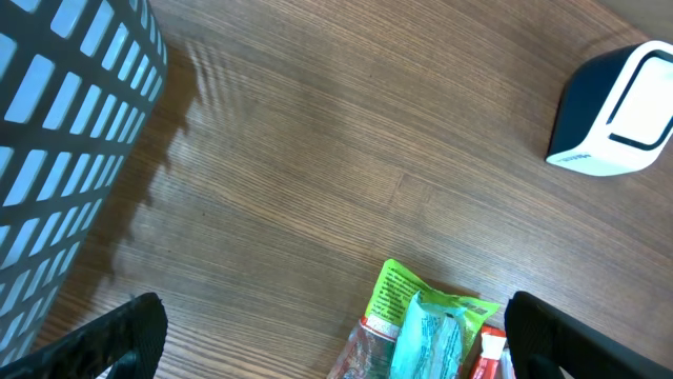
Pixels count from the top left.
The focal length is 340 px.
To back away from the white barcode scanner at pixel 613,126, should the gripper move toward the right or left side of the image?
left
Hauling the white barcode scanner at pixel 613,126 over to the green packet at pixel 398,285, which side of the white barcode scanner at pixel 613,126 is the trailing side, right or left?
right
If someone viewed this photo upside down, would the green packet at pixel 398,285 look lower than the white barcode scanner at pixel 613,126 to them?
no
